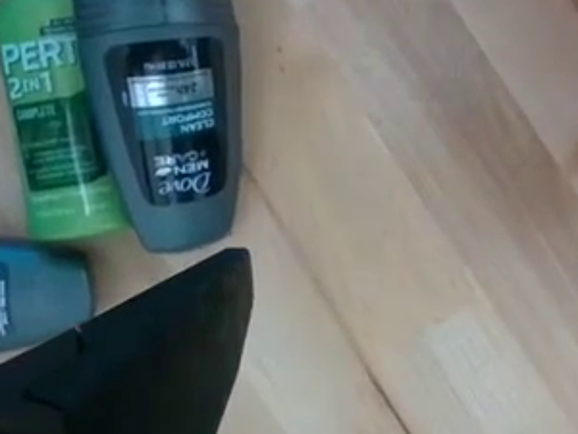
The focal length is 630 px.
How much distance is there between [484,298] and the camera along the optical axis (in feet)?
0.666

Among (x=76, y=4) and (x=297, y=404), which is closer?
(x=76, y=4)

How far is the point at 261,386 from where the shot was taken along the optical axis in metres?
0.235

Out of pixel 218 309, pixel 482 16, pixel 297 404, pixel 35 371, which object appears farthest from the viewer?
pixel 297 404

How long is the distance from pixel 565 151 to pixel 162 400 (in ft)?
0.500

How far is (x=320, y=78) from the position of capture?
0.207 meters

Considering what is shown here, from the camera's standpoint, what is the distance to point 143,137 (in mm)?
193

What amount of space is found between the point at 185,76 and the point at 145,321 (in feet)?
0.393

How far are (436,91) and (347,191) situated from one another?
0.147ft

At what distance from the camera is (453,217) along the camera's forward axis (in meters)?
0.201

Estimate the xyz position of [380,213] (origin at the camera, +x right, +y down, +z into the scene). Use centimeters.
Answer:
(3.1, -0.1, 20.9)

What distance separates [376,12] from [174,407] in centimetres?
15.1

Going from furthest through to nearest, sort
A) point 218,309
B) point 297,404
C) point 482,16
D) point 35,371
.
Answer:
point 297,404, point 482,16, point 218,309, point 35,371

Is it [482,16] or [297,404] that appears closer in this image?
[482,16]

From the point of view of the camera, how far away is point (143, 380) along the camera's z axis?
7.6 cm

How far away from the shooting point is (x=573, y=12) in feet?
0.583

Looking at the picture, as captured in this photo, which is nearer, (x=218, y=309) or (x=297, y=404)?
(x=218, y=309)

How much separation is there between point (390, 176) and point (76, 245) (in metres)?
0.118

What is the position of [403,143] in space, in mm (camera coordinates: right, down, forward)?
(38, -24, 202)

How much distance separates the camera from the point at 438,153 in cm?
19.9

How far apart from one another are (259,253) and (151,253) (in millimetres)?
35

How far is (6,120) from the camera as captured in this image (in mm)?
247

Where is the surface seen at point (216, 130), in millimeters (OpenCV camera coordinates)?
(-21, -27, 198)
